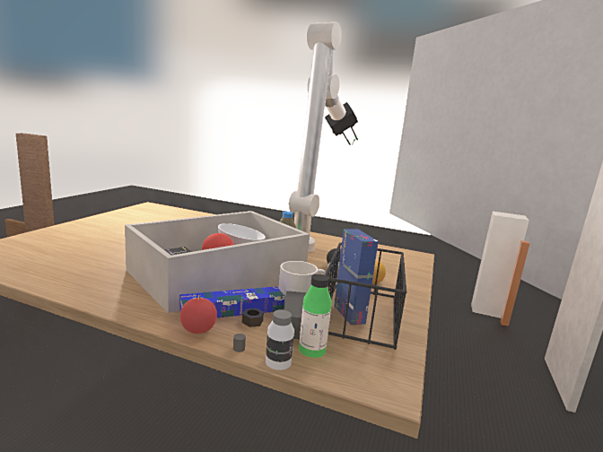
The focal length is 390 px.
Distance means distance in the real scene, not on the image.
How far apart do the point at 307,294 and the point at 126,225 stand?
0.517 m

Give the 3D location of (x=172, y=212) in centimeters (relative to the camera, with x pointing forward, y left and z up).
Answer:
(155.6, 52.1, 5.5)

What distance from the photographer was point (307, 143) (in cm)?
115.9

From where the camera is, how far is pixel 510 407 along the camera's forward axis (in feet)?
6.796

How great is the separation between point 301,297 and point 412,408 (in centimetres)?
30.0

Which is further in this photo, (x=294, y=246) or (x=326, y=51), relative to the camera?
(x=326, y=51)

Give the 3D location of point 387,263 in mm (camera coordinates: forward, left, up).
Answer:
(1210, -256, -113)

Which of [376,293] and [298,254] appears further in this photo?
[298,254]

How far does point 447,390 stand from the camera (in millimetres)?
2145

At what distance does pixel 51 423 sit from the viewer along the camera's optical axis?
1.608m

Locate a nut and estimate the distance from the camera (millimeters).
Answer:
[252, 317], 766 millimeters

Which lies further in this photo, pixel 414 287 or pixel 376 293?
pixel 414 287

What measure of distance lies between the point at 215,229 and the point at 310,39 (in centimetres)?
59.5

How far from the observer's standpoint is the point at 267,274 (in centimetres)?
94.5

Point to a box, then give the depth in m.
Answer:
(357,271), 0.791 m

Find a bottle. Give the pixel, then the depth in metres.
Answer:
[280, 341], 0.636 metres

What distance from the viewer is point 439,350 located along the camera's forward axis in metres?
2.524

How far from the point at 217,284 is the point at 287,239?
207mm

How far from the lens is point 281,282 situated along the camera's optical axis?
34.00 inches

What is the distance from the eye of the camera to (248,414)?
5.906 ft
